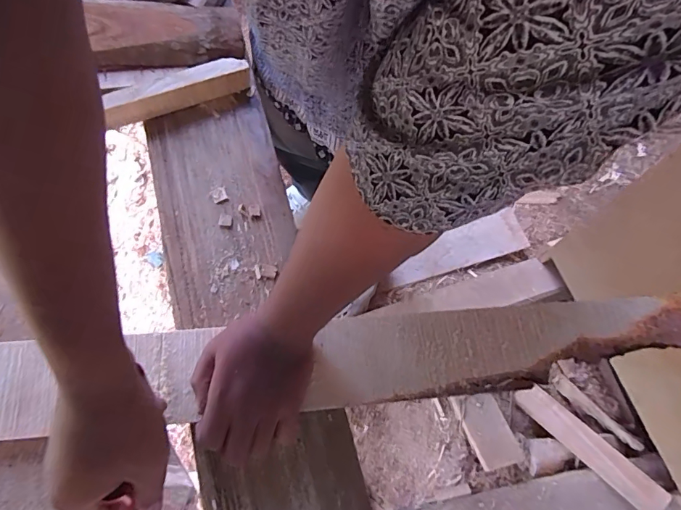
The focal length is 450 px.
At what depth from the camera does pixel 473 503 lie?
1.069m

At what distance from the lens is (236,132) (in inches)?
22.22

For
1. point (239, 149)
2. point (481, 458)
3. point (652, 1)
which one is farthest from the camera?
point (481, 458)

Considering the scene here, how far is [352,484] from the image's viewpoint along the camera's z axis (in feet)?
1.457

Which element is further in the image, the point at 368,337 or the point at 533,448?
the point at 533,448

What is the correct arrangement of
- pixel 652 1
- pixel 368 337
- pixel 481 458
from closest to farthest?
pixel 652 1 < pixel 368 337 < pixel 481 458

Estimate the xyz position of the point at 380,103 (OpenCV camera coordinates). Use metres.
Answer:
(0.019, -0.076, 0.224)

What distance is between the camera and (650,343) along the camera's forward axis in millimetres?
526

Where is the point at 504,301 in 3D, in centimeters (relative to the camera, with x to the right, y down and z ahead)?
(43.1, 12.4, 122.2)

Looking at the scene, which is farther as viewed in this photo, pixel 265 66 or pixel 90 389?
pixel 265 66

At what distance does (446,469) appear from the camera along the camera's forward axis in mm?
1118

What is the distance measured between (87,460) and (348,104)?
1.343 ft

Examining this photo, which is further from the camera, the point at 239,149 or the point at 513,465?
the point at 513,465

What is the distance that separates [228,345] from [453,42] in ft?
1.083

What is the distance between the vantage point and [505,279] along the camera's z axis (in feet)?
4.106

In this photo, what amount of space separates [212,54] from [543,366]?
548 millimetres

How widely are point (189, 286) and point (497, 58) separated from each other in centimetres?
41.0

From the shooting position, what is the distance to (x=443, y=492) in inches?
43.07

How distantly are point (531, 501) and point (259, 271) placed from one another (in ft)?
3.178

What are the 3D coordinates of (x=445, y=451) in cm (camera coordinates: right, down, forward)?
(25.5, 48.6, 113.2)

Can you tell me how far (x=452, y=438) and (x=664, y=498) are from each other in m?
0.465

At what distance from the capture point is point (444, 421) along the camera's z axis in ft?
3.798

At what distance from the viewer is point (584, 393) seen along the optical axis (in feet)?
3.971
